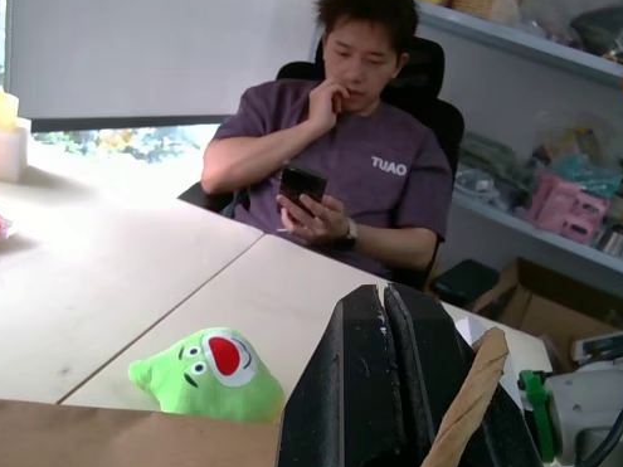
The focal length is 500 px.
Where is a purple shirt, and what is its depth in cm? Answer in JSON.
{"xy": [383, 163], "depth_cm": 106.8}
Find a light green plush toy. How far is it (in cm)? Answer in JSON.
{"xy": [212, 375], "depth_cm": 32.4}
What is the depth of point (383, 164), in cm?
106.7
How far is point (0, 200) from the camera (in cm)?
54.2
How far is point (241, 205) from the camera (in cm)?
107.4
